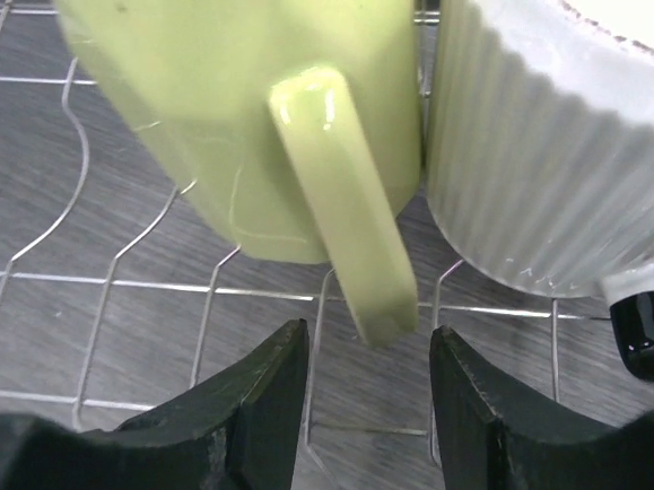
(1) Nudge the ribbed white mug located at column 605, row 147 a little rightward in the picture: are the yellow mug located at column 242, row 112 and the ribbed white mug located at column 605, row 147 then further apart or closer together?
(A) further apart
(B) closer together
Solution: A
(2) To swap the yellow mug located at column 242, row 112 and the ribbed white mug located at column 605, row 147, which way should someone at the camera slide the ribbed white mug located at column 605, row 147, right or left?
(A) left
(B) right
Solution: A
